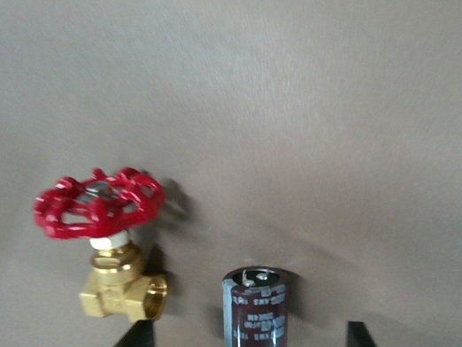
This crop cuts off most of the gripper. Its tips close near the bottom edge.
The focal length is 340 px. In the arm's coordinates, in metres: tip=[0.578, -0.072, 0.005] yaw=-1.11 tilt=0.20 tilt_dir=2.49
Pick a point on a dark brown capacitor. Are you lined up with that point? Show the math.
Dark brown capacitor: pixel (257, 325)
Where the gripper would land: (250, 341)
Error right in the picture: about 0.007 m
Error up in the picture: about 0.017 m
Picture right, in the arm's axes = (cos(yaw), sin(yaw)) = (cos(-1.11), sin(-1.11)) = (0.445, -0.896)
Picture up, in the arm's axes = (-sin(yaw), cos(yaw)) = (0.896, 0.445)
Move = error right * picture right + error up * picture up = 0.007 * (0.445, -0.896) + 0.017 * (0.896, 0.445) = (0.018, 0.001) m
Target = tip + move = (0.578, -0.072) + (0.018, 0.001) = (0.596, -0.071) m
Length of the move = sqrt(0.018^2 + 0.001^2) = 0.018 m
Lined up (within 0.02 m)? 0.018 < 0.02, so yes
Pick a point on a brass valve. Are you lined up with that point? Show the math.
Brass valve: pixel (105, 235)
Where the gripper would land: (250, 341)
Error right in the picture: about -0.049 m
Error up in the picture: about 0.059 m
Picture right, in the arm's axes = (cos(yaw), sin(yaw)) = (cos(-1.11), sin(-1.11)) = (0.445, -0.896)
Picture up, in the arm's axes = (-sin(yaw), cos(yaw)) = (0.896, 0.445)
Move = error right * picture right + error up * picture up = -0.049 * (0.445, -0.896) + 0.059 * (0.896, 0.445) = (0.031, 0.070) m
Target = tip + move = (0.578, -0.072) + (0.031, 0.070) = (0.609, -0.002) m
Length of the move = sqrt(0.031^2 + 0.070^2) = 0.077 m
Lined up (within 0.02 m)? 0.077 >= 0.02, so no
